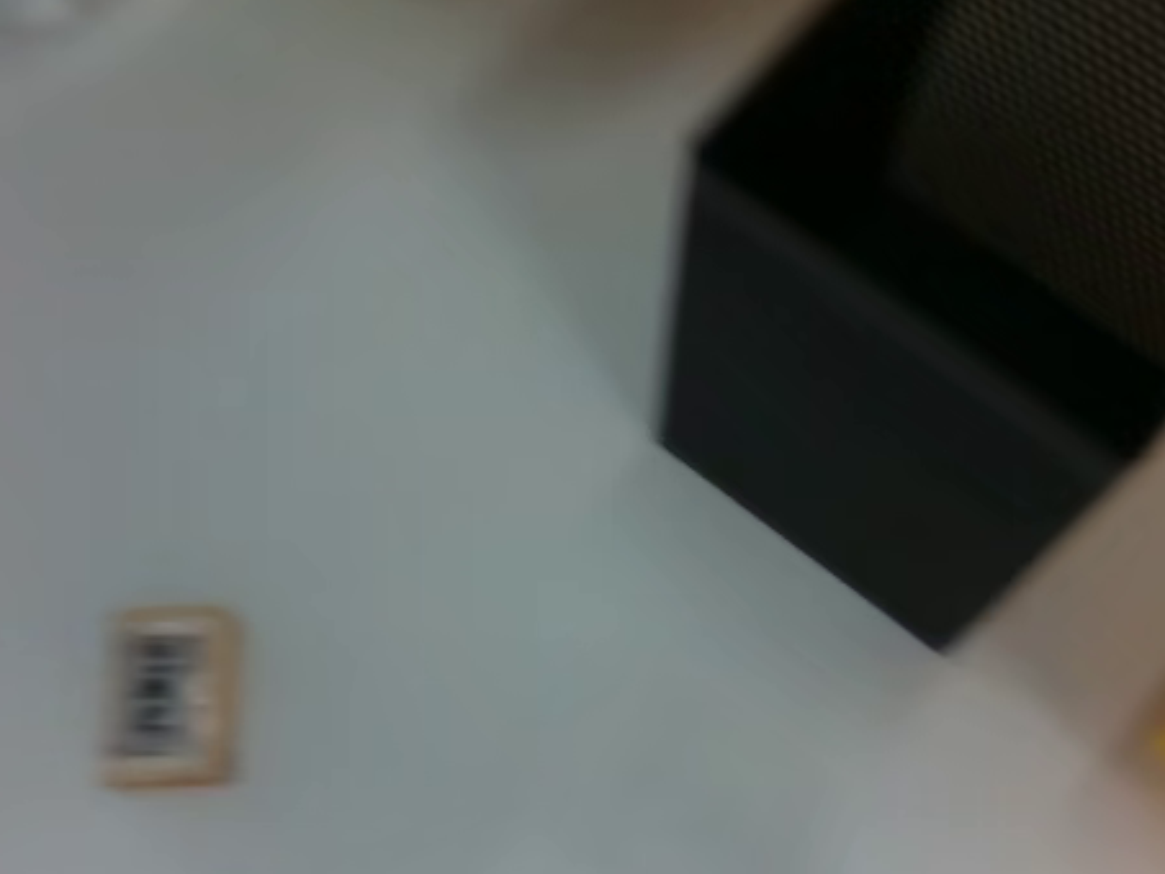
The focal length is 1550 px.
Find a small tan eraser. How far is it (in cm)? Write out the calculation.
Pixel: (173, 656)
Endpoints: (169, 785), (178, 608)
Apparent size = √((178 − 169)² + (785 − 608)²) = 177 px
Physical size ≈ 3.4 cm
Distance from the camera = focal length × physical size / apparent size = 1550 × 3.4 / 177 = 29.8 cm
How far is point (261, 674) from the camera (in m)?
0.297
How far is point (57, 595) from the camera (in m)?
0.304
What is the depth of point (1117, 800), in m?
0.286
